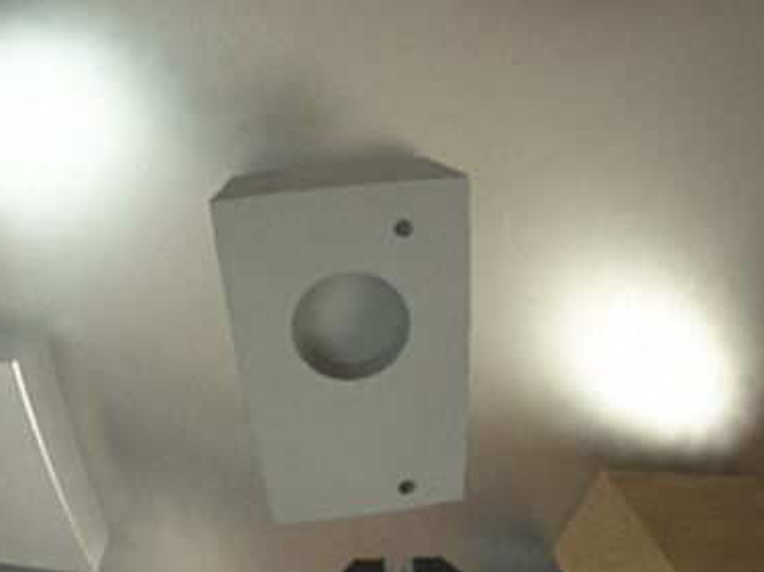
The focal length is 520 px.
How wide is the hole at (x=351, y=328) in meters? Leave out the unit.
0.038
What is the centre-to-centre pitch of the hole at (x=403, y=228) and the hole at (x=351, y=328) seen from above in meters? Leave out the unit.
0.035
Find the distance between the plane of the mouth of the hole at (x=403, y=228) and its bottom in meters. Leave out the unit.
0.004
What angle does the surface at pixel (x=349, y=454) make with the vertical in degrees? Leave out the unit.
90
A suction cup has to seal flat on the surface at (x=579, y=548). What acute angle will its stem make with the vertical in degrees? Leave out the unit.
90
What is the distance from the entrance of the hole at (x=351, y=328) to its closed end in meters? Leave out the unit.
0.012
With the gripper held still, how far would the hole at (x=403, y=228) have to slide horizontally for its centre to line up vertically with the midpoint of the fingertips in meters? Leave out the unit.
0.052
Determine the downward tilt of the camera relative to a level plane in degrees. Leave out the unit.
69
